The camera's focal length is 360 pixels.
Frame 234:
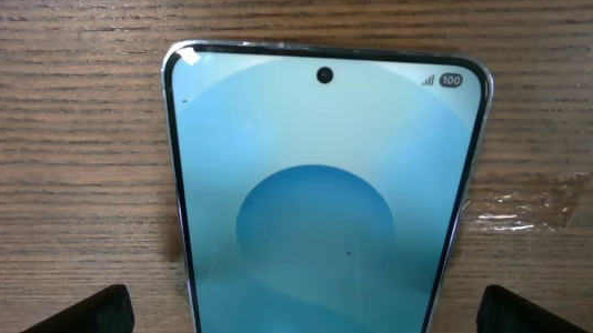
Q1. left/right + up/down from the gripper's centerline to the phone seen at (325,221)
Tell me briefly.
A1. About 0.005 metres to the right and 0.022 metres up.

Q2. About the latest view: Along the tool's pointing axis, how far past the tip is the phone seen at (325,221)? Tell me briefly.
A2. 0.007 metres forward.

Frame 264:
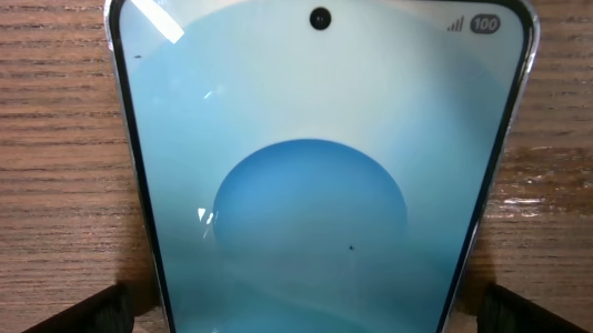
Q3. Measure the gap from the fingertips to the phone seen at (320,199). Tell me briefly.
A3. Around 0.035 metres, I'd say.

